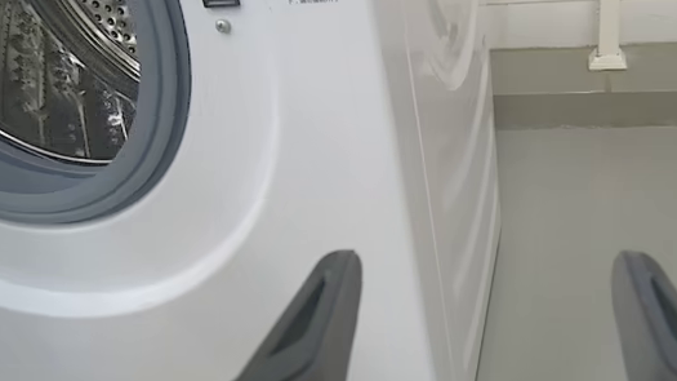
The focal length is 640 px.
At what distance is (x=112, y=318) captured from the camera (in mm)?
540

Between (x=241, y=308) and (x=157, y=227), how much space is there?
0.274 feet

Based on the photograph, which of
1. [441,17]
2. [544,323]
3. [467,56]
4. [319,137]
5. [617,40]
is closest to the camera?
[319,137]

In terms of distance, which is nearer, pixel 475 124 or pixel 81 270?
pixel 81 270

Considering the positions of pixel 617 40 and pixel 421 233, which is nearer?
pixel 421 233

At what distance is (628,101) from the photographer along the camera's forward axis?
1023 millimetres

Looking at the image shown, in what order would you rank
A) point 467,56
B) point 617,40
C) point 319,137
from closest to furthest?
point 319,137
point 467,56
point 617,40

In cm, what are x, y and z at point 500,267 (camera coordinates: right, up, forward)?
(20.4, -9.9, 80.0)

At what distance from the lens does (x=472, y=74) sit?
0.621 m

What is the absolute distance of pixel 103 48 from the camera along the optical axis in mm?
669

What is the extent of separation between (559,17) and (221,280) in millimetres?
921

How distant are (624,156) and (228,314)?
718 mm

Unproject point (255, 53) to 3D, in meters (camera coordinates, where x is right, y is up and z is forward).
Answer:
(-0.047, 0.080, 0.387)

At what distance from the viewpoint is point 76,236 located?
52.9cm

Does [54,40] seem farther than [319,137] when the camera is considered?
Yes

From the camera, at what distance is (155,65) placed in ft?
1.353

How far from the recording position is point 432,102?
45.1 cm

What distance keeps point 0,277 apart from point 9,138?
0.368 feet

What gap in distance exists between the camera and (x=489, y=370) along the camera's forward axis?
2.189ft

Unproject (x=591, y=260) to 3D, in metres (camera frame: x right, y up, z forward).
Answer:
(0.315, -0.089, 0.774)

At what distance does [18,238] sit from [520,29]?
3.086 feet

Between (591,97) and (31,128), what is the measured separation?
0.822m

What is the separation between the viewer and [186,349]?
1.762ft
